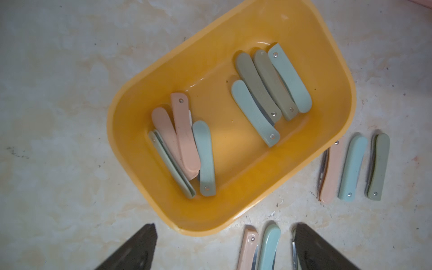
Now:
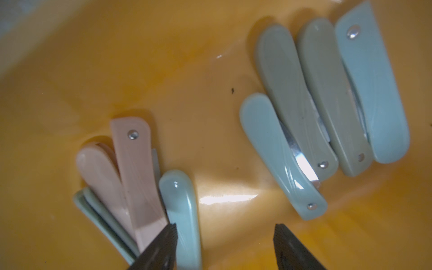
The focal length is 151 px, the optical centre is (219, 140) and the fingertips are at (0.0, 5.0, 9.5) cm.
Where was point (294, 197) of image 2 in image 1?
[263, 133]
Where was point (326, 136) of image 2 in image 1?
[272, 100]
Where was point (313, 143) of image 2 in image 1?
[267, 103]
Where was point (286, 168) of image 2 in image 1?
[255, 116]
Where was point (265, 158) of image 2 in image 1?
[245, 112]
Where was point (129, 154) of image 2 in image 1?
[179, 110]
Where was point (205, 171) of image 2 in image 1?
[216, 123]
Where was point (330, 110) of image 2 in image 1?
[272, 87]
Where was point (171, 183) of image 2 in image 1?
[198, 124]
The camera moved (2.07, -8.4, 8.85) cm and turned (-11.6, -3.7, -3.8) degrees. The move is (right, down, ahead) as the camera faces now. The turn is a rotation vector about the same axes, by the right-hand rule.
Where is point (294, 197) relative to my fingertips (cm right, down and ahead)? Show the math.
In image 1: (263, 133)
Lens distortion: small
With the camera's turn undone = (263, 133) rotated by (11.6, 3.7, 3.8) degrees = (277, 105)
Disparity in y = 105 - 197 = -92 px
Pixels from centre = 105 - 140 = -35 px
Depth = (focal length * move down - pixels from centre * move ahead) / disparity = (151 * (-8.4) - (-35) * 8.85) / (-92) = (-1268.4 - (-309.75)) / (-92) = -958.65 / (-92) = 10.4 cm
Right of the camera ~ 5.1 cm
Down from the camera ~ 3.7 cm
From the fingertips = (right, down, depth) - fingertips = (5.1, 3.7, 10.4) - (0.0, 5.0, 9.5) = (5.1, -1.3, 0.9) cm
Between the fingers? no
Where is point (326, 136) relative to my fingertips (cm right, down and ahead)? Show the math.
In image 1: (272, 100)
Lens distortion: small
With the camera's turn undone = (272, 100) rotated by (11.6, 3.7, 3.8) degrees = (292, 68)
Disparity in y = 68 - 136 = -68 px
Pixels from centre = 68 - 140 = -72 px
Depth = (focal length * move down - pixels from centre * move ahead) / disparity = (151 * (-8.4) - (-72) * 8.85) / (-68) = (-1268.4 - (-637.2)) / (-68) = -631.2 / (-68) = 9.3 cm
Right of the camera = (x - centre x) * depth / focal length = (326 - 219) * 9.3 / 151 = 6.6 cm
Down from the camera = (y - centre y) * depth / focal length = (136 - 140) * 9.3 / 151 = -0.2 cm
From the fingertips = (right, down, depth) - fingertips = (6.6, -0.2, 9.3) - (0.0, 5.0, 9.5) = (6.6, -5.2, -0.2) cm
Between the fingers? no
